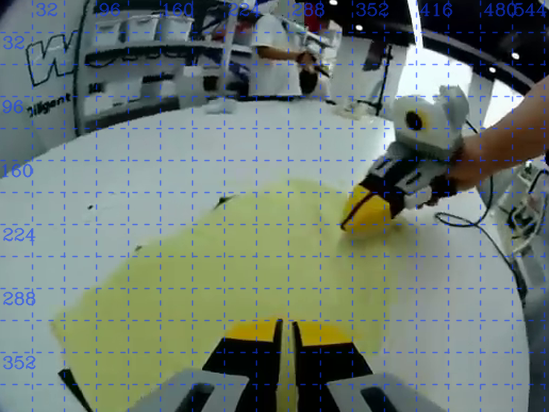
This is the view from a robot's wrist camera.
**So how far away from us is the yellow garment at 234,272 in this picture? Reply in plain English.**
Maybe 18.3 cm.

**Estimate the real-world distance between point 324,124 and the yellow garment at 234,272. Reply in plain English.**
Roughly 78.4 cm in a straight line.

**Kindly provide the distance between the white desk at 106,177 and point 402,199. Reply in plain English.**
My estimate is 43.7 cm.

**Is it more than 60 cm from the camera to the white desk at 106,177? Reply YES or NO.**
NO

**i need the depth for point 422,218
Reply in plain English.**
It's about 30.2 cm away.

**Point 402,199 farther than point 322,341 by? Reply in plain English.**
Approximately 11.9 cm.

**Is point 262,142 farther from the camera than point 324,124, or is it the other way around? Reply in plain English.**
Point 324,124 is further away.

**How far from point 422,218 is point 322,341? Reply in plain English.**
About 31.2 cm, straight-line.

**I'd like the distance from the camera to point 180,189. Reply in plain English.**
Somewhere near 29.5 cm.

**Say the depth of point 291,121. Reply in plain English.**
Approximately 77.3 cm.

